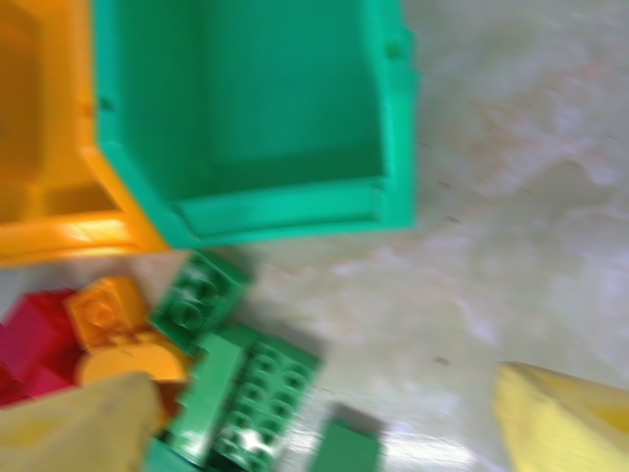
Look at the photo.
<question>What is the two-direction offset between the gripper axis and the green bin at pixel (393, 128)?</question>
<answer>Slide 2.5 centimetres to the right and 5.0 centimetres up.</answer>
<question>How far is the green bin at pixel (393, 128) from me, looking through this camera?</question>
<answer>Somewhere near 13.7 centimetres.</answer>
